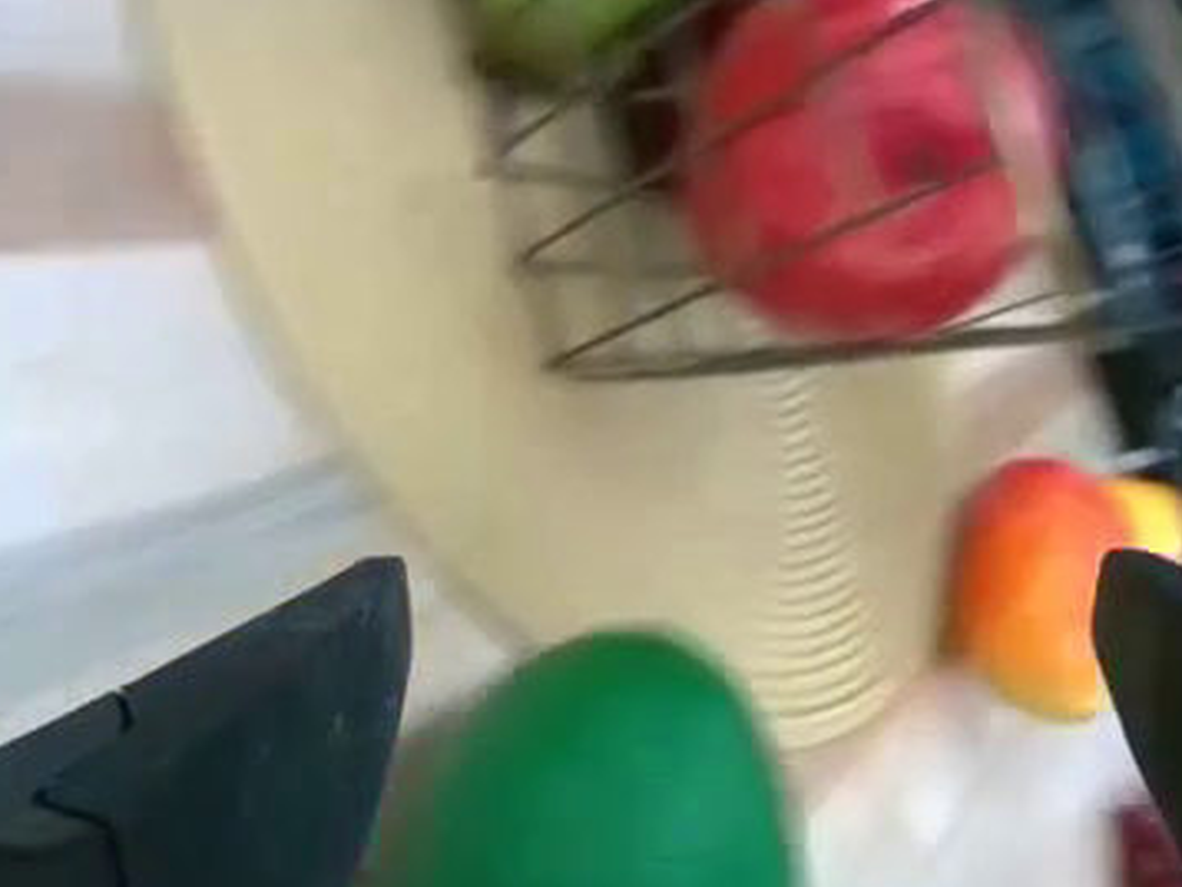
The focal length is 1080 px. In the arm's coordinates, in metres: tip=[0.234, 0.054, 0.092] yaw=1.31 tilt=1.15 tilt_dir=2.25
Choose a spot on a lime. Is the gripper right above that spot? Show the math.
Lime: pixel (597, 819)
Spot straight below the gripper: (182, 730)
Offset right in the picture ≈ 0.036 m
Offset up in the picture ≈ -0.013 m
Picture right, in the arm's axes = (cos(yaw), sin(yaw)) = (cos(1.31), sin(1.31)) = (0.258, 0.966)
Picture up, in the arm's axes = (-sin(yaw), cos(yaw)) = (-0.966, 0.258)
Move = offset right × picture right + offset up × picture up = 0.036 × (0.258, 0.966) + (-0.013) × (-0.966, 0.258) = (0.022, 0.031) m
New position = tip + move = (0.234, 0.054) + (0.022, 0.031) = (0.256, 0.085) m
Distance to move = √(0.022² + 0.031²) = 0.038 m
Lined up (within 0.02 m)? 0.038 ≥ 0.02, so no
